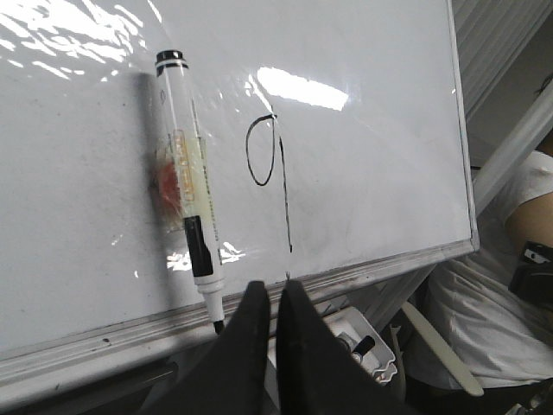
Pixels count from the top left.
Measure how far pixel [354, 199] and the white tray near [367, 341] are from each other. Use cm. 28.0
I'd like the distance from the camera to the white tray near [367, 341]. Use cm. 54.9
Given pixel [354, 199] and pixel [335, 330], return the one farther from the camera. pixel [335, 330]
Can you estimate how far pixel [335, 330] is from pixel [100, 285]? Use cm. 43.2
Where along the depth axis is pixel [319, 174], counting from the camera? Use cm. 31.3
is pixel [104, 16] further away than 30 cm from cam No.
